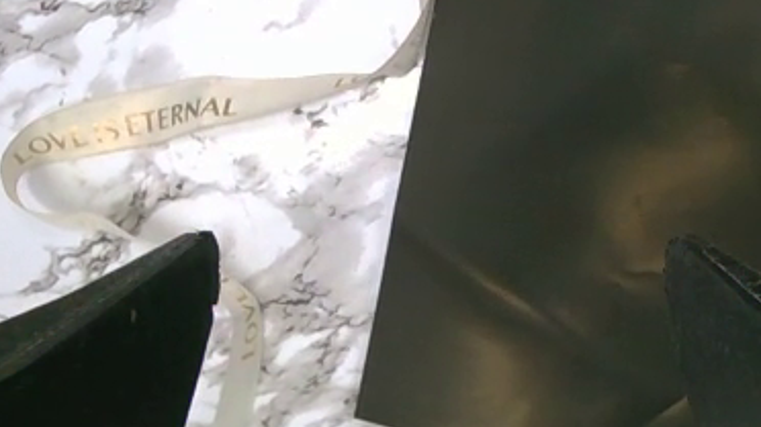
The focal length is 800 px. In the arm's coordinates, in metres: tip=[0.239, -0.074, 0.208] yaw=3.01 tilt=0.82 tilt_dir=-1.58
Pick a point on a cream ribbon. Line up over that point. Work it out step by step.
Cream ribbon: pixel (136, 119)
Going straight down, the gripper lands at: (517, 167)
Error right in the picture ≈ -0.173 m
Error up in the picture ≈ 0.020 m
Picture right, in the arm's axes = (cos(yaw), sin(yaw)) = (cos(3.01), sin(3.01)) = (-0.991, 0.131)
Picture up, in the arm's axes = (-sin(yaw), cos(yaw)) = (-0.131, -0.991)
Move = error right × picture right + error up × picture up = -0.173 × (-0.991, 0.131) + 0.020 × (-0.131, -0.991) = (0.169, -0.042) m
Target = tip + move = (0.239, -0.074) + (0.169, -0.042) = (0.408, -0.116) m
Distance to move = √(0.169² + (-0.042)²) = 0.174 m
Already lined up (within 0.02 m)? 0.174 ≥ 0.02, so no
